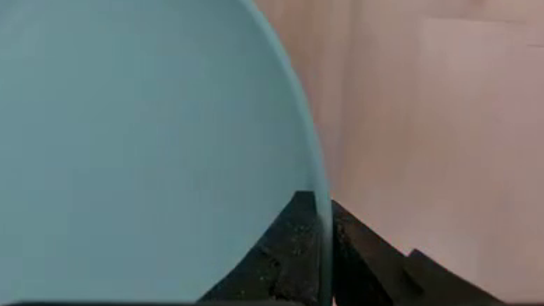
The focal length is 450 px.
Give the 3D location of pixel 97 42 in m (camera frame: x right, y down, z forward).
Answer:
(-0.059, -0.037, 0.151)

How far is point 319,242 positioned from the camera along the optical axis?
83 mm

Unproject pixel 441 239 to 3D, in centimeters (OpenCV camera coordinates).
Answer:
(8.8, 4.5, 23.6)

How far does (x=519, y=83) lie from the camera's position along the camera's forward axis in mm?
216

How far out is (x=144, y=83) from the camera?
146 millimetres

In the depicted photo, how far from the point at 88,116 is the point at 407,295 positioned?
0.423ft

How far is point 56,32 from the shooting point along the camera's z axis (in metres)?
0.155

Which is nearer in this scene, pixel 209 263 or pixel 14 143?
pixel 209 263

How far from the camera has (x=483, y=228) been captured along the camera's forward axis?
0.230 m

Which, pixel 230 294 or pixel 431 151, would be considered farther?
pixel 431 151

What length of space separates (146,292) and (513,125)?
0.604 ft

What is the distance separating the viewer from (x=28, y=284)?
0.531ft

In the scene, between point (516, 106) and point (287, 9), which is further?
point (516, 106)

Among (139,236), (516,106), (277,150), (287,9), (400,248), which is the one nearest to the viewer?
(277,150)

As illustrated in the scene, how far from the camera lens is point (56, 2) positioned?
0.502ft

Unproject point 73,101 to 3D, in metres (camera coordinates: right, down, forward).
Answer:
(-0.070, -0.018, 0.157)

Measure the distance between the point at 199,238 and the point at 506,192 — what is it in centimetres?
16.3

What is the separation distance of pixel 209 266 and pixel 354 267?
71 mm

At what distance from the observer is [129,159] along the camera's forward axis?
151 mm

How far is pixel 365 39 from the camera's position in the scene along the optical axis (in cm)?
23.2

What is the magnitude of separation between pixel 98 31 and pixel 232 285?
0.117 m

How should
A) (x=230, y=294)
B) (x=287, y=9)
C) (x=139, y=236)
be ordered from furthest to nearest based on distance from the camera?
1. (x=287, y=9)
2. (x=139, y=236)
3. (x=230, y=294)

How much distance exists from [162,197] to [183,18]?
0.057 m
